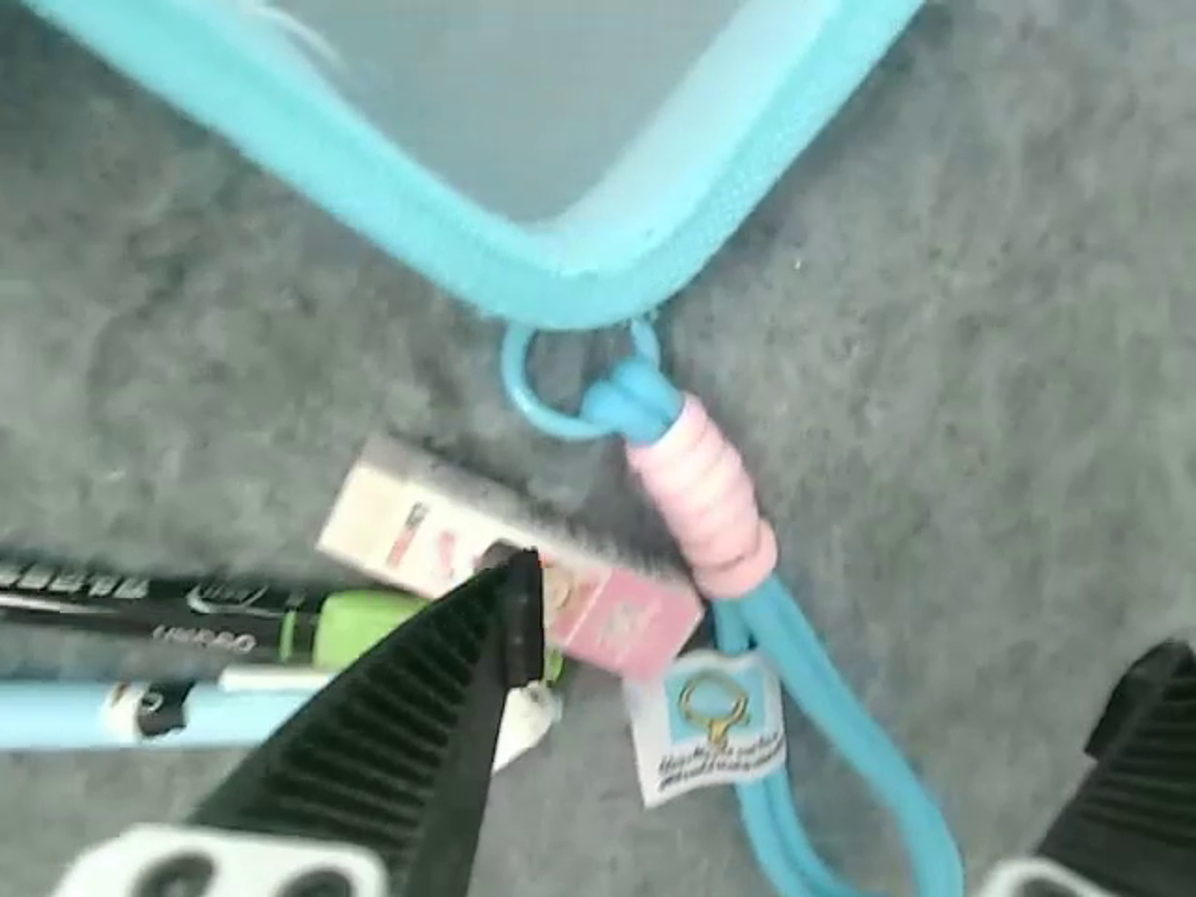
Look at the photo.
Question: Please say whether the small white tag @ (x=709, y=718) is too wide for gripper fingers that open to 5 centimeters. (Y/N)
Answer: N

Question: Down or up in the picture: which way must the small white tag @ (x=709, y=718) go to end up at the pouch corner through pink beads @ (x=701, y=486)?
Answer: up

